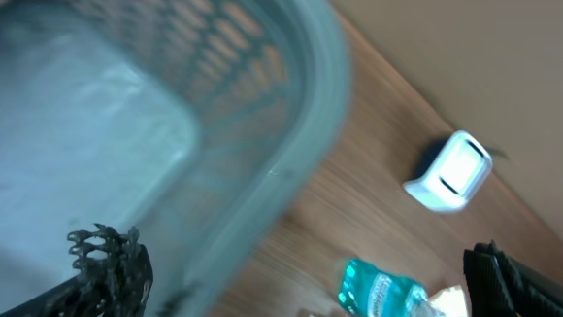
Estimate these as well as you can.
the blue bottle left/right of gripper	Right.
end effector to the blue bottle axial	20.9 cm.
